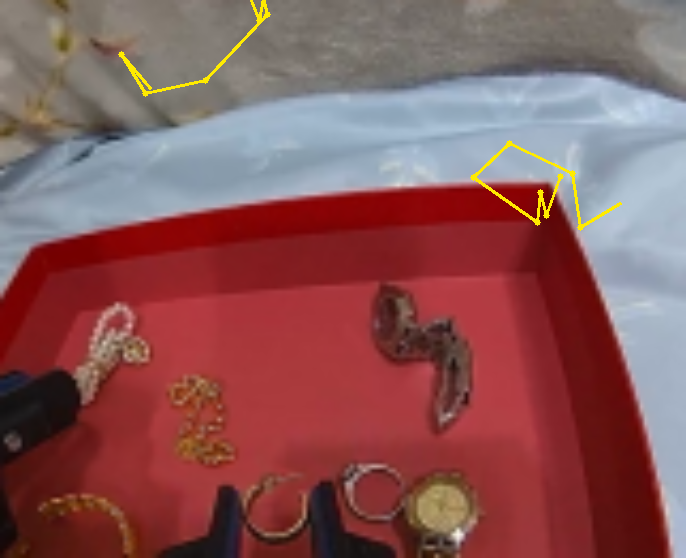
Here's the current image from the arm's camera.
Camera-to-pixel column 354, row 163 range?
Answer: Roughly 27.5 centimeters
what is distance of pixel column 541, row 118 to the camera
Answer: Roughly 28.2 centimeters
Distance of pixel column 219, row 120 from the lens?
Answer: Roughly 34.4 centimeters
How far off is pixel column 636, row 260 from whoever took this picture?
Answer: Roughly 21.4 centimeters
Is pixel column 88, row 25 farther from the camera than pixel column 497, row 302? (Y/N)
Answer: Y
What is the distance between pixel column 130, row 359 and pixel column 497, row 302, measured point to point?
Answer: Roughly 16.4 centimeters
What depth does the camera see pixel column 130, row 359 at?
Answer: Roughly 22.3 centimeters
